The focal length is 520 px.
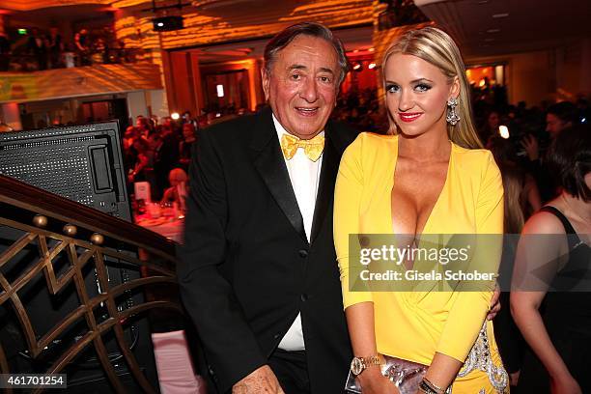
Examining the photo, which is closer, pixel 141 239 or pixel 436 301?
pixel 436 301

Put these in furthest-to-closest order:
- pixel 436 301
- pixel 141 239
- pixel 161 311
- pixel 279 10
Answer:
pixel 279 10
pixel 161 311
pixel 141 239
pixel 436 301

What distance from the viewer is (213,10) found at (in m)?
14.8

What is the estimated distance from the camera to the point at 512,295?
240 cm

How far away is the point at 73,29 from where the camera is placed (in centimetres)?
1989

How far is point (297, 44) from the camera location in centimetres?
184

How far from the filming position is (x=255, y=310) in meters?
1.84

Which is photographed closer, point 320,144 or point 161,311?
point 320,144

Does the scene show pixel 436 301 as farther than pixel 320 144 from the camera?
No

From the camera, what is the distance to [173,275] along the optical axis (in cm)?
207

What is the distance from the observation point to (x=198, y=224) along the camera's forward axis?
174 cm

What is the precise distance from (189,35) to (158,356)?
15886mm

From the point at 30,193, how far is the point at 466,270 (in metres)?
1.27

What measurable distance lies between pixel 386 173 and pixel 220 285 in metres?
0.66

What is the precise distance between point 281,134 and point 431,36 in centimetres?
65

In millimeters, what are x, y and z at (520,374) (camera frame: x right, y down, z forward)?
(1122, 882, 2574)

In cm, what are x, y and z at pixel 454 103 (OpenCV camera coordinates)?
(51, -30, 167)

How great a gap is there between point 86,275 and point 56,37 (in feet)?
56.0

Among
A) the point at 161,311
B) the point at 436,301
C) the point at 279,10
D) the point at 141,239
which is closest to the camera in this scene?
the point at 436,301

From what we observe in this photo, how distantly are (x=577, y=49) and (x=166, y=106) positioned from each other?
43.6ft

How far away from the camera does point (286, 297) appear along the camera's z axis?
5.92ft

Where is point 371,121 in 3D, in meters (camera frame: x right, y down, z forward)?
(1.63, -1.63, 11.15)

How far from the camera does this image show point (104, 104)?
57.7 ft
